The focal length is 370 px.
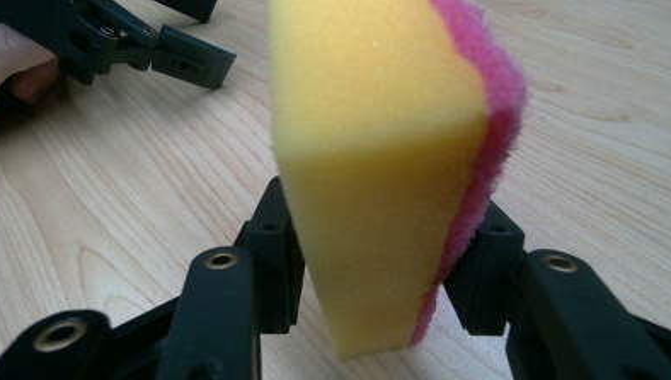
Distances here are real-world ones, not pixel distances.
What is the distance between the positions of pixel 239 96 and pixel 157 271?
0.358ft

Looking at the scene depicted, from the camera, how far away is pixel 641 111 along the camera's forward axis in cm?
17.8

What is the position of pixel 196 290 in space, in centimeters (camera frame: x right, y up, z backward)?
(-2.4, -1.7, -6.3)

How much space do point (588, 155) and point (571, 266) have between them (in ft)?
0.40

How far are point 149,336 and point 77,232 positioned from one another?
135 mm

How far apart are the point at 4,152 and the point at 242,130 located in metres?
0.14

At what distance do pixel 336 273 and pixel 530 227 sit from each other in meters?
0.12

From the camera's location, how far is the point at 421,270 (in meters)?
0.07

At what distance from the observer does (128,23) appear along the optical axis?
171 mm

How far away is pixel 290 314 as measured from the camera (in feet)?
0.27

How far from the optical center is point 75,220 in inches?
6.85

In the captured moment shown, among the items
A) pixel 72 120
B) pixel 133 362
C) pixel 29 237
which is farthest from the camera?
pixel 72 120

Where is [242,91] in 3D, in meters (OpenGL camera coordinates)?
(-0.054, 0.058, -0.218)

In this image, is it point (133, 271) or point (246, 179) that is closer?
point (133, 271)

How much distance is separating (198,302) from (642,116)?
0.21 m

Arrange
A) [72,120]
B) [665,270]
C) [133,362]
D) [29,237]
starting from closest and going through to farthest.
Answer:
[133,362], [665,270], [29,237], [72,120]

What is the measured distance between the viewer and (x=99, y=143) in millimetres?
203

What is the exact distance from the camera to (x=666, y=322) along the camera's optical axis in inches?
4.86

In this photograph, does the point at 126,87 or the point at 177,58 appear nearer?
the point at 177,58

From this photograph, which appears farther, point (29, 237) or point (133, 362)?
point (29, 237)

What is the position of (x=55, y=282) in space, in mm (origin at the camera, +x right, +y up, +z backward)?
(-118, -39, -156)

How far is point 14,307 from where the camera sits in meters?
0.15

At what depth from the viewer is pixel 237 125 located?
201mm
